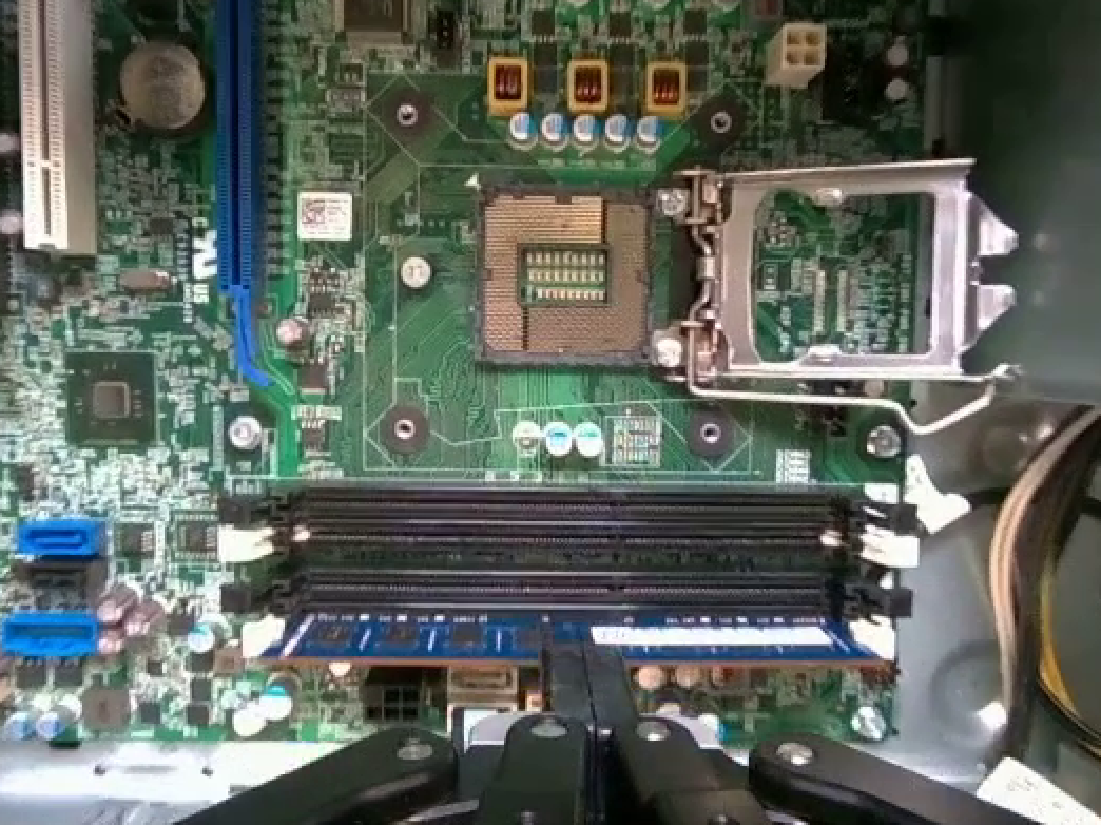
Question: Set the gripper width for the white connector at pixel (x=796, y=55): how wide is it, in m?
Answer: Approx. 0.013 meters.

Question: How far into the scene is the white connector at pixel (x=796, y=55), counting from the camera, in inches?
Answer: Approx. 7.4 inches.

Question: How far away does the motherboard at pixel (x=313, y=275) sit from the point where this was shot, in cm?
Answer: Approx. 20.1 centimeters.

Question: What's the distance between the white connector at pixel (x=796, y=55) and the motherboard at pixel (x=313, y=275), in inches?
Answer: Approx. 4.9 inches.

